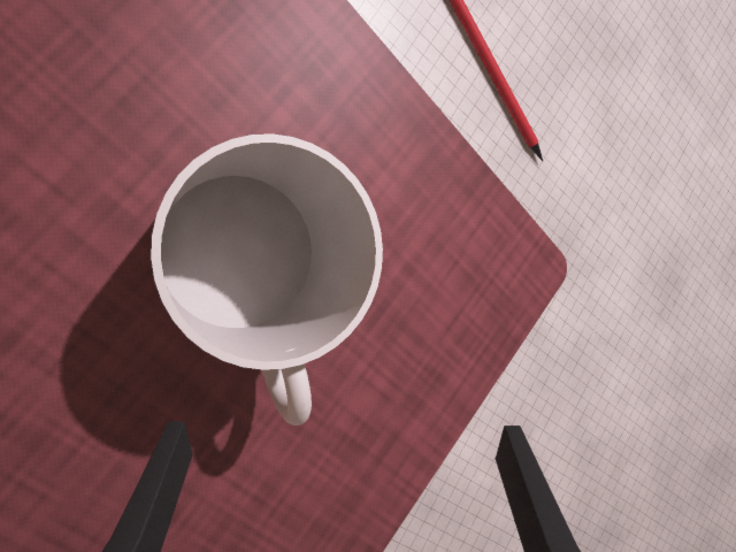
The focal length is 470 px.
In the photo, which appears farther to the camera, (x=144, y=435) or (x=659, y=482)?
(x=659, y=482)

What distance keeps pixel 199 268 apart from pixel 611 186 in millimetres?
304

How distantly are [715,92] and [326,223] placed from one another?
37.9 cm

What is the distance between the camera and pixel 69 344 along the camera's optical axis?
0.22m

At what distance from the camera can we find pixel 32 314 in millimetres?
213

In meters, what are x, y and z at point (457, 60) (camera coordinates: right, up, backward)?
(0.056, 0.137, -0.304)

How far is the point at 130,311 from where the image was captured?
0.23 m

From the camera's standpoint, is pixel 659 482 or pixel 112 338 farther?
pixel 659 482

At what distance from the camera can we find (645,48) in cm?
37.5

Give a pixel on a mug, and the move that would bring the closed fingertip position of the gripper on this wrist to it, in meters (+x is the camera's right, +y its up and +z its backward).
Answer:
(268, 258), offset (-0.048, 0.050, -0.139)

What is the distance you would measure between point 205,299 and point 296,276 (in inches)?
1.98

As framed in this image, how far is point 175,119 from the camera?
0.23 m

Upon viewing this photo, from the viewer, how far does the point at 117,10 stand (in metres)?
0.22

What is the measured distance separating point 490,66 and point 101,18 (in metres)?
0.22

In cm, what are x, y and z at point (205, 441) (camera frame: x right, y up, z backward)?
(-8.8, -8.8, -24.9)

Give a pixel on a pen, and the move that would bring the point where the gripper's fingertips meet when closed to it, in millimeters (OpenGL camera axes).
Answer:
(496,75), offset (88, 169, -194)

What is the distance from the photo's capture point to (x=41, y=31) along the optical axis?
0.21m

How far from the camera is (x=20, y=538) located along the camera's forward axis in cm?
21.5

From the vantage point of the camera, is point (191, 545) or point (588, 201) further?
point (588, 201)
